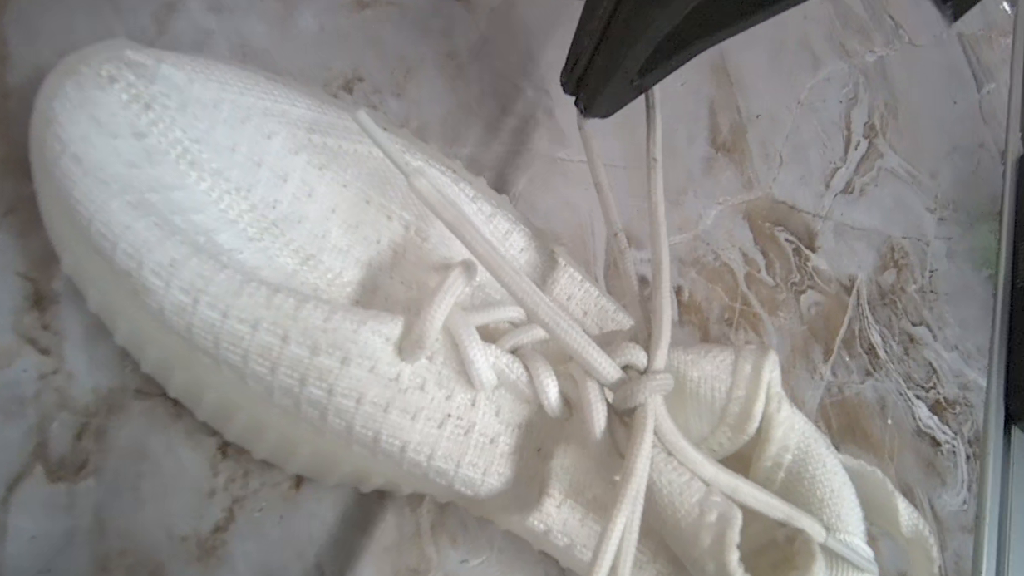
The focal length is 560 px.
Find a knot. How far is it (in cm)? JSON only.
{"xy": [641, 386], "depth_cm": 11.6}
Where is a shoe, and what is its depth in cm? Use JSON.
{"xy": [342, 300], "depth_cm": 12.6}
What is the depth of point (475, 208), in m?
0.145
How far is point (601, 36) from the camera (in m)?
0.140
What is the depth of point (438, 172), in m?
0.142
